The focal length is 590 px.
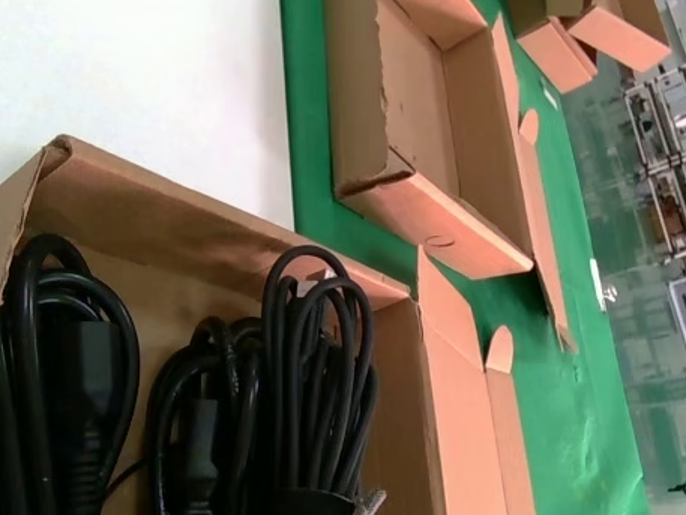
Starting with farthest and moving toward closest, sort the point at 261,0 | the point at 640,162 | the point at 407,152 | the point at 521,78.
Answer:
the point at 640,162
the point at 521,78
the point at 407,152
the point at 261,0

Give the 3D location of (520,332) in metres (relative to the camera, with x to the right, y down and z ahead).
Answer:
(0.179, 0.076, 0.579)

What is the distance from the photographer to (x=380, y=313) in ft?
1.089

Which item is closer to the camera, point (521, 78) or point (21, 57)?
point (21, 57)

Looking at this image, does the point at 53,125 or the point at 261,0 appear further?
the point at 261,0

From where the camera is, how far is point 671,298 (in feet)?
13.706

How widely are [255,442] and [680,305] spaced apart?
185.18 inches

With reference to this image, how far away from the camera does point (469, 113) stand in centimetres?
58.4

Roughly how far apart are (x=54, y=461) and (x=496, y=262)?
38.0 centimetres

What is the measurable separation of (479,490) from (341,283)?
23.1cm

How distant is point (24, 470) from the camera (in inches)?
6.52

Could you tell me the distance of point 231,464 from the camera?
210 millimetres

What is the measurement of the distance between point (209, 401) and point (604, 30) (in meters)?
0.952

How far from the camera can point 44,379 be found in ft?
0.577

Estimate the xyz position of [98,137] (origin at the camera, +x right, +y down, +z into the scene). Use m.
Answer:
(-0.102, -0.050, 0.260)

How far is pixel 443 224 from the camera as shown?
1.363 feet

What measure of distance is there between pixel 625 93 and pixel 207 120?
5.015 m

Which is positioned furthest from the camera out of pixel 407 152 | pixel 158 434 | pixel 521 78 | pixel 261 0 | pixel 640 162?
pixel 640 162

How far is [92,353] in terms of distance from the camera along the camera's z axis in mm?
185

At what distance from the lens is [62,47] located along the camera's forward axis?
25.8 cm

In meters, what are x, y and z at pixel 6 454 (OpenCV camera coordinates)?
(-0.090, 0.053, 0.163)

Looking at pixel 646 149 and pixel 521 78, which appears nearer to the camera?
pixel 521 78

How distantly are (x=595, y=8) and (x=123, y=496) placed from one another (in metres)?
0.946
